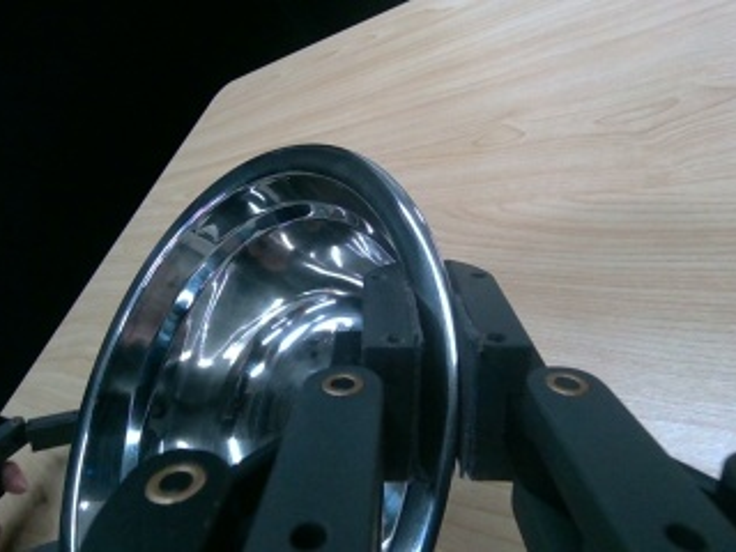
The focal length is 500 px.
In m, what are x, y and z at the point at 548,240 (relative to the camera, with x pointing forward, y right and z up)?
(0.224, 0.082, 0.016)

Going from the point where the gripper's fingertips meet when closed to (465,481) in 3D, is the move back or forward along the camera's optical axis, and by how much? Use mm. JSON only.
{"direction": "forward", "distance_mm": 74}

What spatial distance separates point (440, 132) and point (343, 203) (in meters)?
0.178

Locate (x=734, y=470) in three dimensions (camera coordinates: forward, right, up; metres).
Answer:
(0.056, 0.042, -0.022)

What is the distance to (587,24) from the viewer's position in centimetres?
29.2

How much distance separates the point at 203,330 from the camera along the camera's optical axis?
193 mm

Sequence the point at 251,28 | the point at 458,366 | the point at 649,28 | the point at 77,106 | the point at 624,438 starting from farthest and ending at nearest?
the point at 251,28 → the point at 77,106 → the point at 649,28 → the point at 458,366 → the point at 624,438

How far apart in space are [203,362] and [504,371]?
0.142 m

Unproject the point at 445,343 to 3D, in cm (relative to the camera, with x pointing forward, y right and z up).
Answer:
(8.6, 1.3, -1.2)

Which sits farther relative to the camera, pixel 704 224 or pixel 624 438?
pixel 704 224

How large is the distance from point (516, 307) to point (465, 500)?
3.19 inches

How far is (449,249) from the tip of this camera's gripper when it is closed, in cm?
14.9

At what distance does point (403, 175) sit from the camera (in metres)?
0.317

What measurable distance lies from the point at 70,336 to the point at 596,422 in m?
0.542

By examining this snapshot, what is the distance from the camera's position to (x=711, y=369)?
0.158 metres

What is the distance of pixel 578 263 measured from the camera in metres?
0.207

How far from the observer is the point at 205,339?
192 mm

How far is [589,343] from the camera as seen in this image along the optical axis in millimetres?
186

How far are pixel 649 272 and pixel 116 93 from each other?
123.3cm

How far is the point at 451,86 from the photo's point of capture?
0.342 meters

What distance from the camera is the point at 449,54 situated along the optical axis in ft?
1.204

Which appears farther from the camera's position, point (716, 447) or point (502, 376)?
point (716, 447)

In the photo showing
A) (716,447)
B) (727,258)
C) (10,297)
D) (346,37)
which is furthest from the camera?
(10,297)

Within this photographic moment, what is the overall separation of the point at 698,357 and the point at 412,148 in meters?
0.214

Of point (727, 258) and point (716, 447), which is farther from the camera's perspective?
point (727, 258)

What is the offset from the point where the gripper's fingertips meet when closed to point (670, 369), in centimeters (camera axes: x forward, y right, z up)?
(5.3, 9.0, -2.5)

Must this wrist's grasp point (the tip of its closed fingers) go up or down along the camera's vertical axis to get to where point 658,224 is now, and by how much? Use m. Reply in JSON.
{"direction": "up", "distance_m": 0.027}
